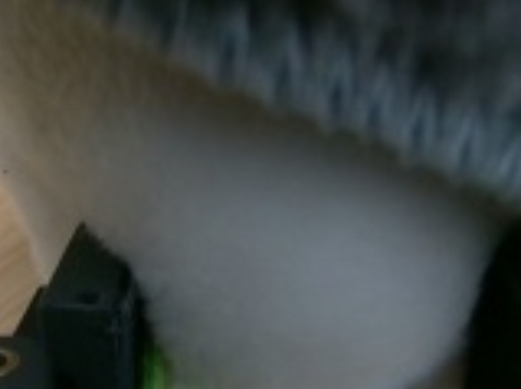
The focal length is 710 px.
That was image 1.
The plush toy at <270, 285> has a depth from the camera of 3.1 inches.
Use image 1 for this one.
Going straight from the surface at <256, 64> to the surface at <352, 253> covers 0.9 inches.
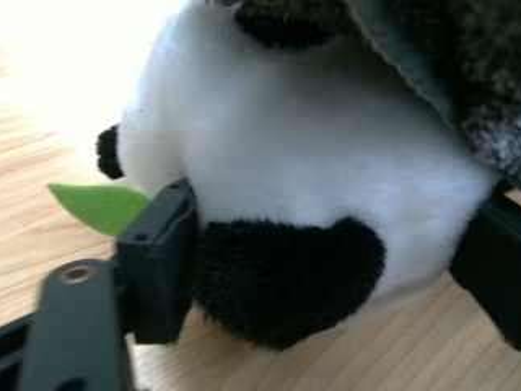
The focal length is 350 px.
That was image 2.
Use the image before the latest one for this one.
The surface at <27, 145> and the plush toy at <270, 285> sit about 1.3 inches from each other.
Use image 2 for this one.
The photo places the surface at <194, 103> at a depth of 4.0 inches.
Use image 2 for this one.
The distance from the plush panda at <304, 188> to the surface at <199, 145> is 1.3 inches.
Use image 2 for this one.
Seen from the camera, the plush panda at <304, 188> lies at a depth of 3.6 inches.
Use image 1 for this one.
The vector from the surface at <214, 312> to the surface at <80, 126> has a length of 1.0 inches.
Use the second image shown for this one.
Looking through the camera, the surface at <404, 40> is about 2.6 inches away.
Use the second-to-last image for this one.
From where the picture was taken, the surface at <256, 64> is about 2.5 inches away.
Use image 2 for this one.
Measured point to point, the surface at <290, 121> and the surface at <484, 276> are 2.4 inches apart.
